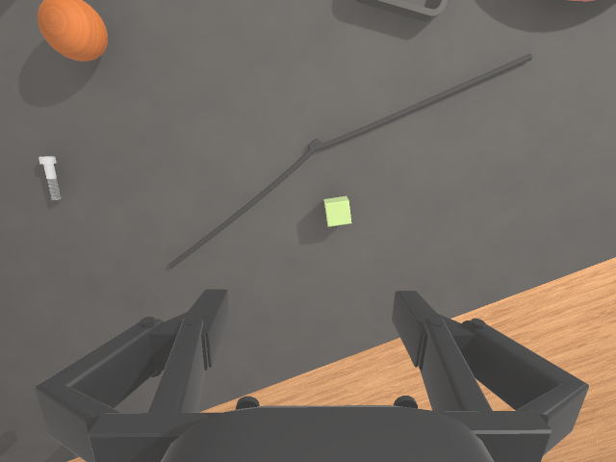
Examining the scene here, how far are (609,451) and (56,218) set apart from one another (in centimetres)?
212.7

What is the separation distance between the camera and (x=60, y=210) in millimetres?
399

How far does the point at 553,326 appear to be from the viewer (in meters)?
1.161

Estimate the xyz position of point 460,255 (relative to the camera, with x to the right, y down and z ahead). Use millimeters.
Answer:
(203, 33, 411)

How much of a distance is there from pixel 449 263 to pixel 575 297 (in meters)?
1.073

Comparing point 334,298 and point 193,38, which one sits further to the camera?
point 334,298

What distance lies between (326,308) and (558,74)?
0.391m

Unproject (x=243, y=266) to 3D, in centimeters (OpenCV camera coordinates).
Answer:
(-8.7, 4.8, 41.9)

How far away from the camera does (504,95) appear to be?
0.352 m

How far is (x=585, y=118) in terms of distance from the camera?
358 mm

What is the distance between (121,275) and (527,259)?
0.549 m

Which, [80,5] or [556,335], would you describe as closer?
[80,5]

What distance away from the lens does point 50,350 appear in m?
0.464

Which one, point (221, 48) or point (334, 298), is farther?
point (334, 298)

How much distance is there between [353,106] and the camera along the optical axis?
357mm

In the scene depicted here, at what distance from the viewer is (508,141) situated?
367 mm

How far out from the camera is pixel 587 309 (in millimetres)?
1137
